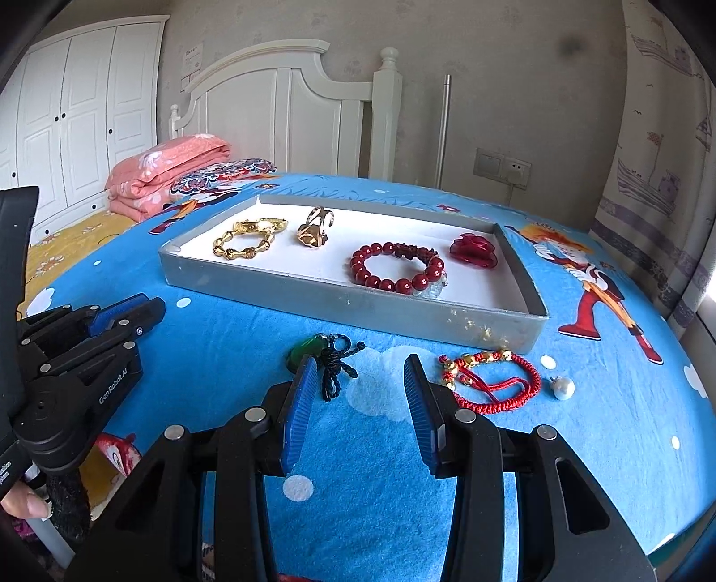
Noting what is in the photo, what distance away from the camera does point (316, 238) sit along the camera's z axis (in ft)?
0.848

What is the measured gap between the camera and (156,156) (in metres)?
0.783

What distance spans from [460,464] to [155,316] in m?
0.194

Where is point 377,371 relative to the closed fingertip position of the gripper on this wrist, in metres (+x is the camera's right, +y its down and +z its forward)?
(0.008, 0.005, 0.018)

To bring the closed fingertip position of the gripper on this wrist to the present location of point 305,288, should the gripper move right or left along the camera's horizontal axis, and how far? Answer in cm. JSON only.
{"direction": "left", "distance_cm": 3.4}

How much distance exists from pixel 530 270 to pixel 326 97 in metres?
0.910

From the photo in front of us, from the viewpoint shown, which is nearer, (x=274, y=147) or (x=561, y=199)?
(x=561, y=199)

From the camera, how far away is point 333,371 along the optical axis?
0.138 meters

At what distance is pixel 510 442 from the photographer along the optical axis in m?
0.066

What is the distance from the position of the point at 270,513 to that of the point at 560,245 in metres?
0.473

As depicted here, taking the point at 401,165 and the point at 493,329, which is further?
the point at 401,165

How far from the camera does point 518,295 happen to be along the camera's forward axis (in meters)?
0.190

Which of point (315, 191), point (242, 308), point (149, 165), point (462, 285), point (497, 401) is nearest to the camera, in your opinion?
point (497, 401)

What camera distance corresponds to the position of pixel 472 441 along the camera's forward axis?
64mm

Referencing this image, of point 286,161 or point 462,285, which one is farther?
point 286,161

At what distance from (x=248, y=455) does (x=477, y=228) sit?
298 millimetres

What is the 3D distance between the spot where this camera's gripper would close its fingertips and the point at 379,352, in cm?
3.2

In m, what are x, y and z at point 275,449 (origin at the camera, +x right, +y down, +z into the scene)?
(-0.023, 0.042, 0.065)

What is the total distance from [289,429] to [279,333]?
0.101m

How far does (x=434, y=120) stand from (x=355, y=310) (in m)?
0.824

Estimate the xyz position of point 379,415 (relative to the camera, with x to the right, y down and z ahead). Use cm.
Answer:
(0.9, 5.7, 12.5)

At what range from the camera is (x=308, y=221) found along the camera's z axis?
0.863 ft

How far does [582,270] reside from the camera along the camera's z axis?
28.1 centimetres

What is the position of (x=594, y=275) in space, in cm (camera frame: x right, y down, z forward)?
(32.1, -2.9, 27.6)

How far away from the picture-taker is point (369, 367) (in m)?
0.149

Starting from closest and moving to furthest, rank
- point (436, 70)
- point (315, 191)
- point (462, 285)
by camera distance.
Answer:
point (462, 285)
point (315, 191)
point (436, 70)

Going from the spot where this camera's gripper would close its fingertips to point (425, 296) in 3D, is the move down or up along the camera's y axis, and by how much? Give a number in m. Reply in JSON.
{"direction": "up", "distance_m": 0.036}
